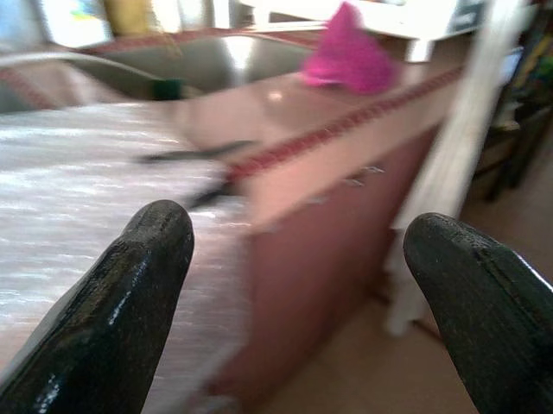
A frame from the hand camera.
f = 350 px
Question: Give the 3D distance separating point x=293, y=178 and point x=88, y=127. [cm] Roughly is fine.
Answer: 19 cm

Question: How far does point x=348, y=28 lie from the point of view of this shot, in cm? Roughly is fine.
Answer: 47 cm

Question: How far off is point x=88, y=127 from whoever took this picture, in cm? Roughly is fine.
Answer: 31 cm

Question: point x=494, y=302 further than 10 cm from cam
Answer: no

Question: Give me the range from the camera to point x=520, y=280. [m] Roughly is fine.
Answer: 0.06 m

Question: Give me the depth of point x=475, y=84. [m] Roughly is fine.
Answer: 0.58 m

